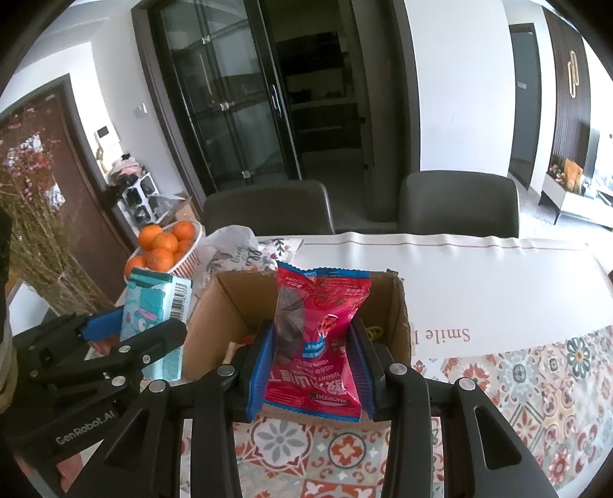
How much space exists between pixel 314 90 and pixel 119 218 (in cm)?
274.3

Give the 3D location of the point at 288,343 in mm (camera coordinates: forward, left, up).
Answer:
(110, 10, -39)

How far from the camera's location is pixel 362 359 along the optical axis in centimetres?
8.7

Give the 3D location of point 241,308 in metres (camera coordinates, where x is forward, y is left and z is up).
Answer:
(0.345, 0.104, -0.068)

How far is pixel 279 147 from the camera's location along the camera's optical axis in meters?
1.34

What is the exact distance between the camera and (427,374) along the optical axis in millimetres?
289

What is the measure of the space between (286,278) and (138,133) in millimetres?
1951

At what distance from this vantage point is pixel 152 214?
1519mm

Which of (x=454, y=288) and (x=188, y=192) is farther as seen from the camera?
(x=188, y=192)

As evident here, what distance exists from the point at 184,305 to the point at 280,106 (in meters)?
1.37

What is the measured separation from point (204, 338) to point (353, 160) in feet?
9.27

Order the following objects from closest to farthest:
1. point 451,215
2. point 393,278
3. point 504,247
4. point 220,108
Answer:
point 393,278 < point 504,247 < point 451,215 < point 220,108

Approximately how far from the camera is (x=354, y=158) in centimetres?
270.5

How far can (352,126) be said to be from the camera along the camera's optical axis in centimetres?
267.1

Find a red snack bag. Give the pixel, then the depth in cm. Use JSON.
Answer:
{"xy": [320, 337], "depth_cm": 10.2}

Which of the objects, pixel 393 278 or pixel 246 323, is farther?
pixel 246 323

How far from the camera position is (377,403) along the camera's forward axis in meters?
0.07

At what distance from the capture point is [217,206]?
61.6 centimetres
